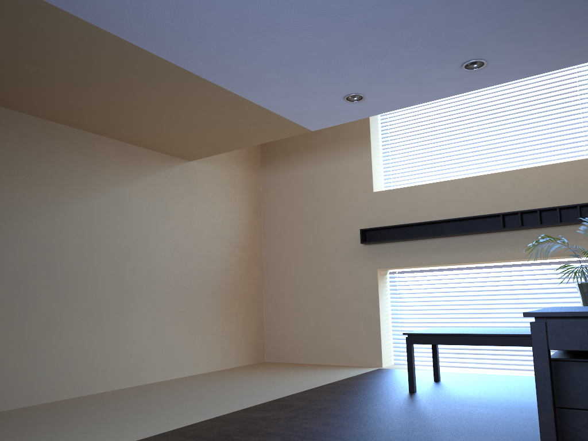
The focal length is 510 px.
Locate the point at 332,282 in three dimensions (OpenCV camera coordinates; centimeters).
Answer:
(58, 74, 780)

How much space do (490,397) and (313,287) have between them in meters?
3.56

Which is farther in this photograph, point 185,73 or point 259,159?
point 259,159

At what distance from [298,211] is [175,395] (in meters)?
3.73

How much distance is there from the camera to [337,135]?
7.99m

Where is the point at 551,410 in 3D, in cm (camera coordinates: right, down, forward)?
(105, 72, 207)

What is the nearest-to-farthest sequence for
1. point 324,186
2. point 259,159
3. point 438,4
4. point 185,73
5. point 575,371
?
point 575,371, point 438,4, point 185,73, point 324,186, point 259,159

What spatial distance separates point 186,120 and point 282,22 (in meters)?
2.29

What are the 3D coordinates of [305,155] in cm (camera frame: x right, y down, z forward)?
(19, -128, 829)

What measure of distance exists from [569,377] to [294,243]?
6.16 meters

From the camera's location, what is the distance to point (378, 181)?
7741 millimetres

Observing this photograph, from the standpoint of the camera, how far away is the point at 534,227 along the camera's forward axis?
20.2 ft

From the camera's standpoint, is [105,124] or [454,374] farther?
[454,374]

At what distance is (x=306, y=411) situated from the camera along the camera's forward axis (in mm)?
4495

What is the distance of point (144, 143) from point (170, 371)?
299cm

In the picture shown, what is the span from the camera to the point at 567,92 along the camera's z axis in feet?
21.4

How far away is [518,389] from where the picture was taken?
17.2 ft

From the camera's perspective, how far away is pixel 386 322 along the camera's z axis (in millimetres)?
7478

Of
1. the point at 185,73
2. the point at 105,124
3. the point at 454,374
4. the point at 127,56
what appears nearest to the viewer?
the point at 127,56

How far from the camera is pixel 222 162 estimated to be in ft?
26.2

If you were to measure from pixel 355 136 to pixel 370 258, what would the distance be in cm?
188

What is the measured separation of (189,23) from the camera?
12.4 feet

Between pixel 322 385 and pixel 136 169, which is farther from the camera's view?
pixel 136 169
